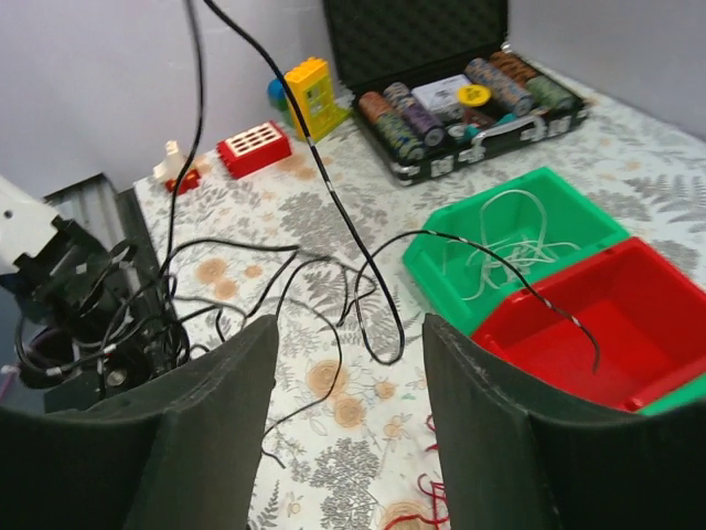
[request] Next: overall length of the red block at pixel (x=254, y=148). Answer in cm. Roughly is fine.
[reply] 10 centimeters
[request] Not the pixel distance, the real one: how far is the red block at pixel (x=254, y=148) from the yellow block at pixel (x=310, y=88) (cm)? Roughly is fine.
[reply] 12 centimeters
[request] Find the depth of the yellow block at pixel (x=310, y=88). Answer in cm. Roughly is fine.
[reply] 62 centimeters
[request] what depth is the green bin at
Answer in cm. Roughly is fine.
[reply] 47 centimeters
